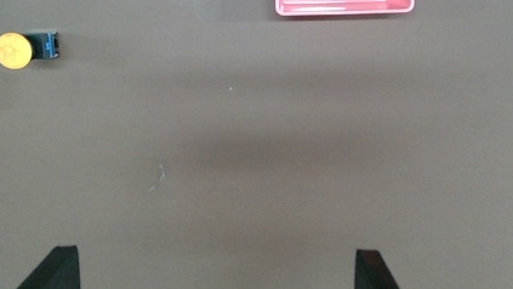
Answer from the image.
How much farther forward along the gripper's pointing direction is the yellow button than the fingertips? I need it in cm.
Answer:
34.5 centimetres
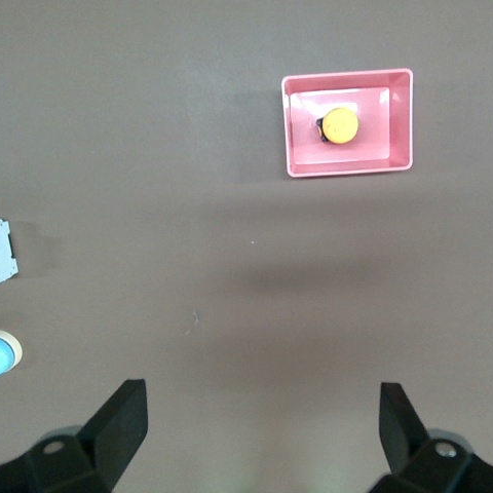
How much farther forward along the gripper's pointing direction is the yellow button than the fingertips? I need it in cm.
Answer:
28.6 centimetres
